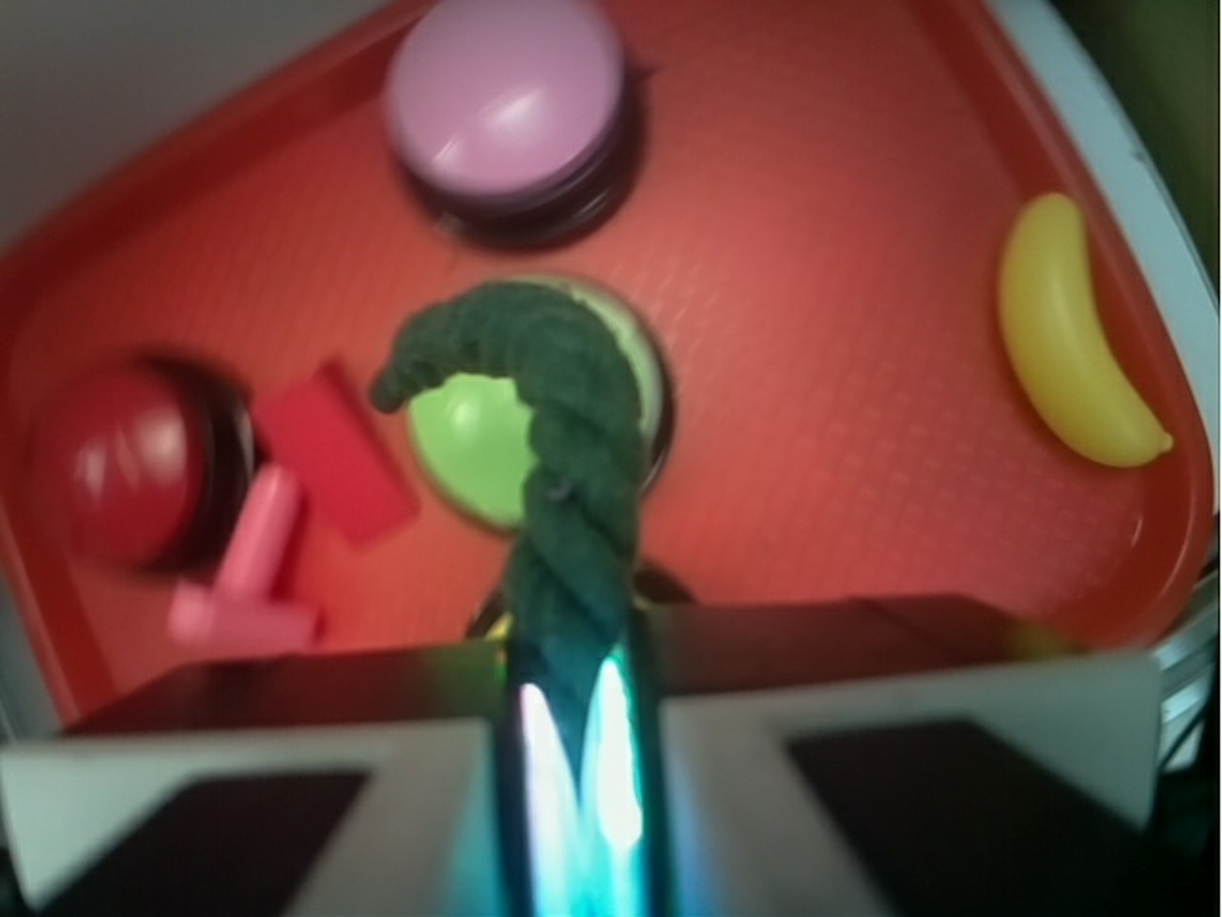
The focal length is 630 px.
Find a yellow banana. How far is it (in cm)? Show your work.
Position in the image: (1075, 383)
Endpoints: (1011, 362), (1101, 326)
Size in the image = sqrt((1101 - 1011)**2 + (362 - 326)**2) = 97 px
Physical size ~ 2.7 cm
Depth = focal length * physical size / size in the image = 630 * 2.7 / 97 = 17.5 cm
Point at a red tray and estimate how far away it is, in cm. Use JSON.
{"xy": [846, 157], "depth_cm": 20.4}
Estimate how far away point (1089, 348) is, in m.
0.175
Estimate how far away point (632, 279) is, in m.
0.210
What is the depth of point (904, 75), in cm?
20.2
